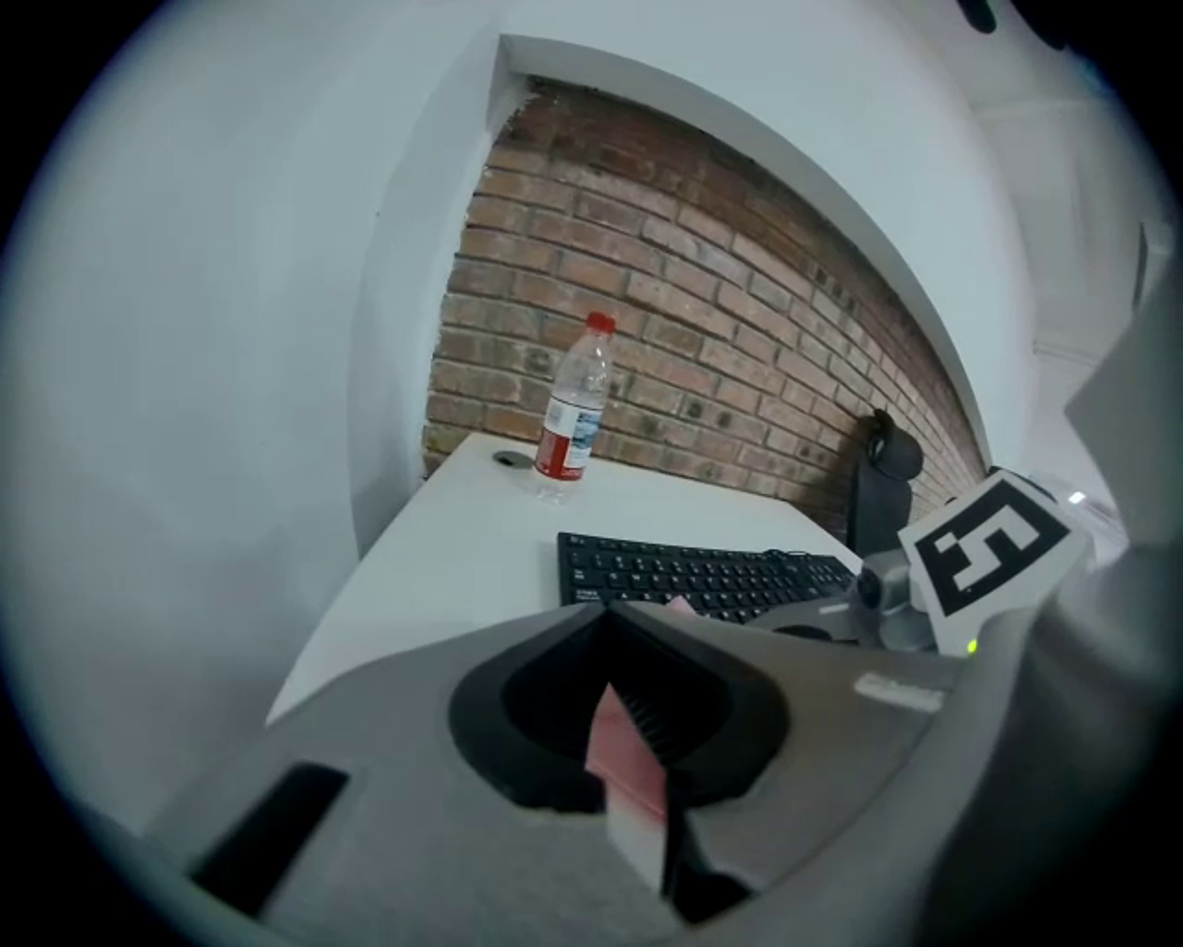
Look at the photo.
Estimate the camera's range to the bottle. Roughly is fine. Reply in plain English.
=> The depth of the bottle is 30 centimeters.
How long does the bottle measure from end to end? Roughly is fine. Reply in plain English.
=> Tip to tip, the bottle measures about 20 centimeters.
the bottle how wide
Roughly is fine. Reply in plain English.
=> The breadth of the bottle is about 6 centimeters.
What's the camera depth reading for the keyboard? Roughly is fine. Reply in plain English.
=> The distance from the camera to the keyboard is 24 centimeters.
